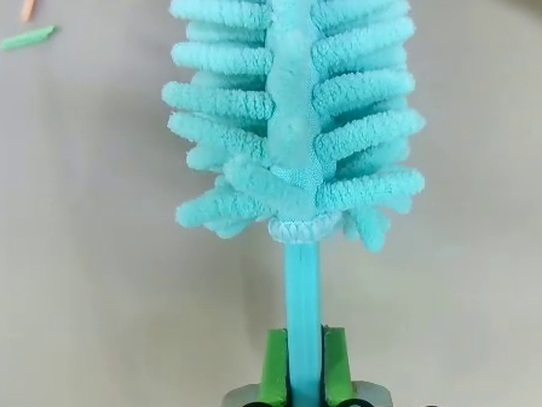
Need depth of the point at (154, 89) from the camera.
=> 19.4 centimeters.
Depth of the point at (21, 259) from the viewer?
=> 19.7 centimeters.
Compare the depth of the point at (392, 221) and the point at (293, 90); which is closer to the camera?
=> The point at (293, 90).
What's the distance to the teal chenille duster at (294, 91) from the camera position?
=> 10.1 centimeters.
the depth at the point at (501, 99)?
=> 20.8 centimeters.
